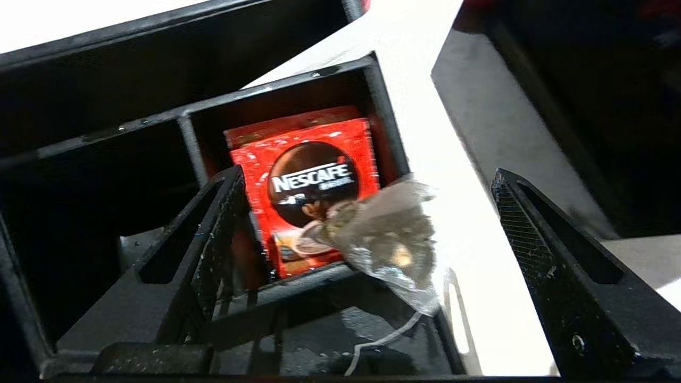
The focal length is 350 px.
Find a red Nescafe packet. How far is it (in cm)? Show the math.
Position in the image: (310, 173)
Opposite edges: (255, 215), (377, 174)
Span in the image = sqrt((377 - 255)**2 + (215 - 174)**2) = 129 px
Real span ~ 6.2 cm
Distance from the camera = focal length * real span / span in the image = 350 * 6.2 / 129 = 16.8 cm
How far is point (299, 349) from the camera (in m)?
0.189
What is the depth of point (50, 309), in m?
0.136
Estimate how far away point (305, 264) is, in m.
0.181
